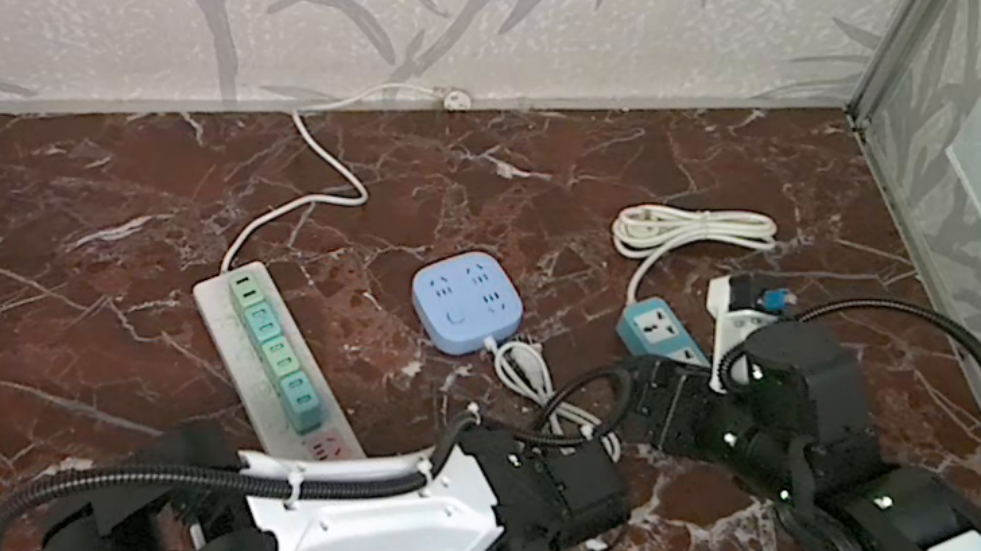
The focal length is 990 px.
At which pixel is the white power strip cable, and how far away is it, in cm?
(311, 204), 114.6 cm
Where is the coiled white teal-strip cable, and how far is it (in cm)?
(644, 231), 109.9 cm
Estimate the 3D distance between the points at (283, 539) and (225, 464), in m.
0.047
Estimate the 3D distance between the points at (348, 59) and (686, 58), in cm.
42.7
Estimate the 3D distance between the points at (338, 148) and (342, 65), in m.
0.113
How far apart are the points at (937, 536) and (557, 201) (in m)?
0.633
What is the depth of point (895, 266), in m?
1.108
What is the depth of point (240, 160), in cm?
120.0
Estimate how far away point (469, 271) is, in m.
1.056
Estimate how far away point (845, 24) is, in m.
1.205
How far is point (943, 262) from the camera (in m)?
1.150
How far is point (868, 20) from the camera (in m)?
1.198
